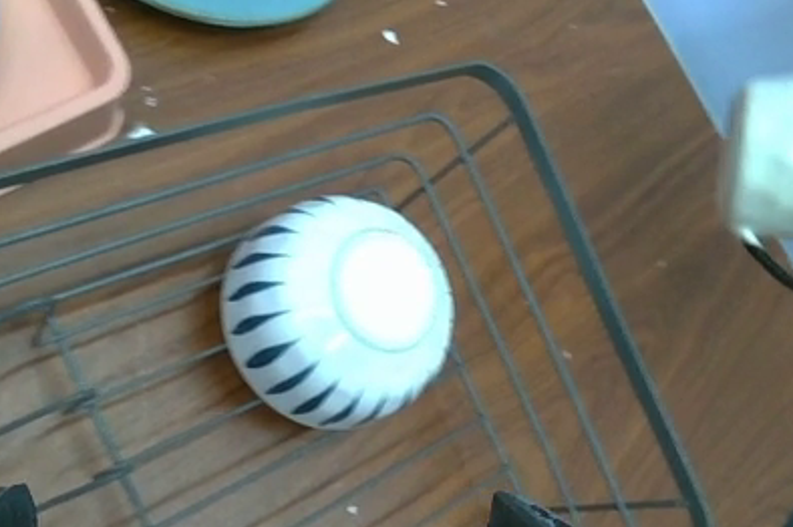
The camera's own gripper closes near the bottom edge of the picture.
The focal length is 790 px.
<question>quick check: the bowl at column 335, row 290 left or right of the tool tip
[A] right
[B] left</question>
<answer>A</answer>
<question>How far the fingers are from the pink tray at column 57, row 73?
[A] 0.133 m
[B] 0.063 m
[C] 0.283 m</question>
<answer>C</answer>
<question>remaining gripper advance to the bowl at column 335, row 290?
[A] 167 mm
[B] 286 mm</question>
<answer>A</answer>
